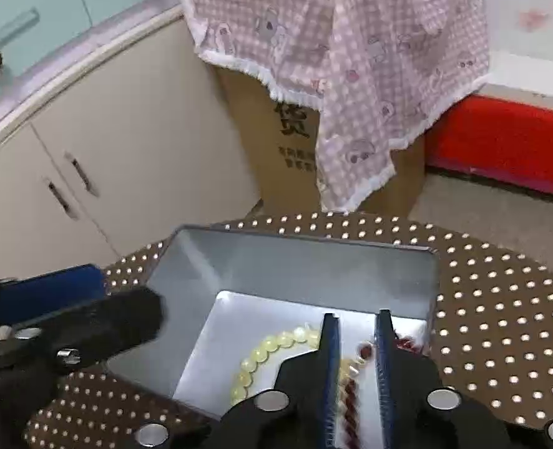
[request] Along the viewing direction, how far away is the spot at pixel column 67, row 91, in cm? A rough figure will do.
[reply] ~70 cm.
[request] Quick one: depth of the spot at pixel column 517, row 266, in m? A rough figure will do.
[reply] ~0.21 m.
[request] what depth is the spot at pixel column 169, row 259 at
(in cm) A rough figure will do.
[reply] ~21 cm.
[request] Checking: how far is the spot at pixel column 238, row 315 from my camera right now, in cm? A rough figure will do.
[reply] ~24 cm.
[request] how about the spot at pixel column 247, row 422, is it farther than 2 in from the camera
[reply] Yes.
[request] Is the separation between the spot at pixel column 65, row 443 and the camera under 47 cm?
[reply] Yes.
